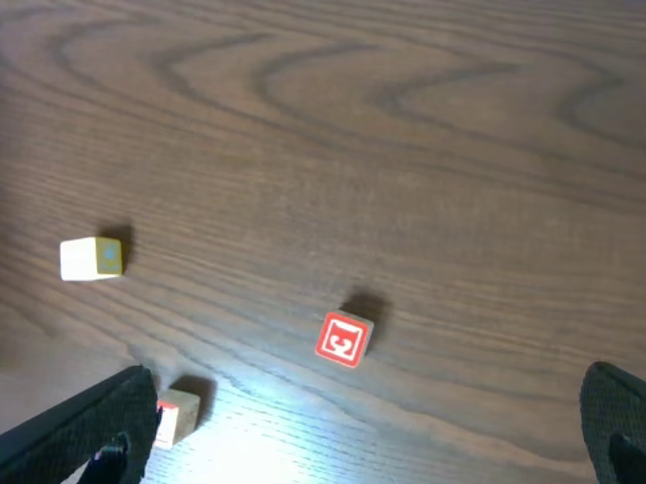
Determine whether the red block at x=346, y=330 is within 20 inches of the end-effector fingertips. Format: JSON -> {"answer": true}
